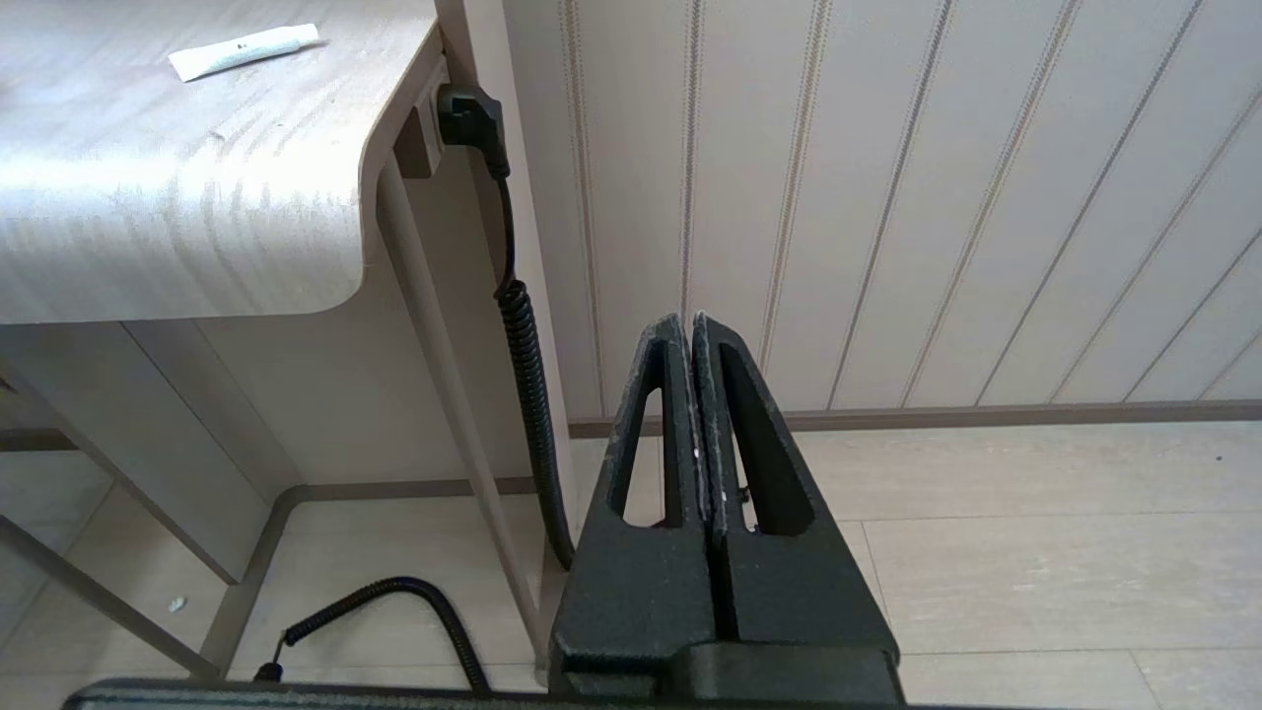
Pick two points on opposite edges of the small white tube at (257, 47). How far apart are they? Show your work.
Real size ≈ 7.5 cm
Edges: (174, 68), (318, 32)
Apparent size = √((318 - 174)² + (68 - 32)²) = 148 px
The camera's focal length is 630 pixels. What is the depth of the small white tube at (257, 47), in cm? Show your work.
Depth = focal length × real size / apparent size = 630 × 7.5 / 148 = 31.9 cm
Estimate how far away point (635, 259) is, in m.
0.873
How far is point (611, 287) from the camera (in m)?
0.910
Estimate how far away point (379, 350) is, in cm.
84.9
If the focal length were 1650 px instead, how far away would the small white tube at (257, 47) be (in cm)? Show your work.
Depth = focal length × real size / apparent size = 1650 × 7.5 / 148 = 83.6 cm
